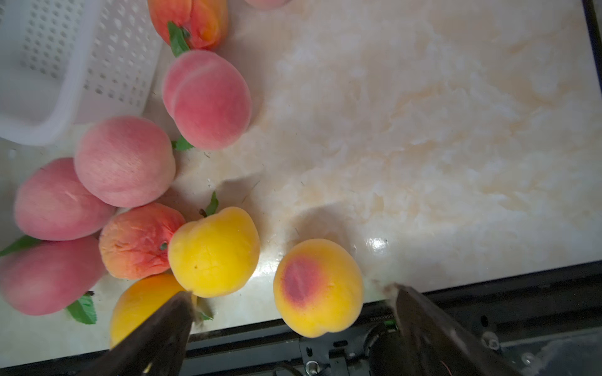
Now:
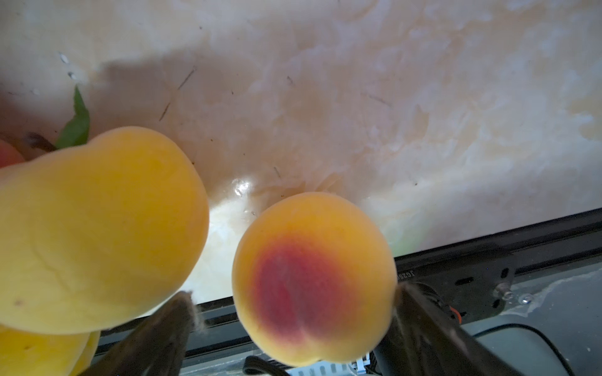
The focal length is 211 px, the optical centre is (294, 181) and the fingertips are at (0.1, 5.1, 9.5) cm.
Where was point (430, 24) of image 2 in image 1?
[370, 154]
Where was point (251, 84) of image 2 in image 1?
[283, 186]
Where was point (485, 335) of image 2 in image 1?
out of view
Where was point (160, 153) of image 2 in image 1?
[243, 217]
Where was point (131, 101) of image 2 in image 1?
[230, 195]
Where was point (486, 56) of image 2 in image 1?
[408, 166]
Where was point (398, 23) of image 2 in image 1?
[353, 155]
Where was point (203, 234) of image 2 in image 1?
[257, 257]
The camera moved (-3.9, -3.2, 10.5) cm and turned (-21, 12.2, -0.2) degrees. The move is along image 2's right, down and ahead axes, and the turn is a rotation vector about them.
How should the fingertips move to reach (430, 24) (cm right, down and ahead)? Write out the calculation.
Same point in image 1: (370, 154)
Lens distortion: small
Corrected for the turn = (370, 154) rotated by (21, -12.2, 0.2) degrees = (328, 72)
Parallax in x = 328 - 430 = -102 px
Pixels from centre = 328 - 294 = 34 px
Depth = (focal length * move right - pixels from centre * move ahead) / parallax = (211 * (-3.9) - 34 * 10.5) / (-102) = (-822.9 - 357) / (-102) = -1179.9 / (-102) = 11.6 cm
Right of the camera ≈ 7.5 cm
Down from the camera ≈ -8.1 cm
Offset = (right, down, depth) - fingertips = (7.5, -8.1, 11.6) - (0.1, 5.1, 9.5) = (7.4, -13.2, 2.1) cm
Is that point where the fingertips would close? no
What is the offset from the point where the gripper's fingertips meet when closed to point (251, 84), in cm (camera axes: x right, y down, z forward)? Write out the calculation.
Same point in image 1: (283, 186)
Lens distortion: small, but non-square pixels can throw off triangulation
Estimated depth ≈ 11.7 cm
Right of the camera ≈ -2.4 cm
Down from the camera ≈ -5.0 cm
Offset = (right, down, depth) - fingertips = (-2.4, -5.0, 11.7) - (0.1, 5.1, 9.5) = (-2.5, -10.1, 2.2) cm
Is that point where the fingertips would close? no
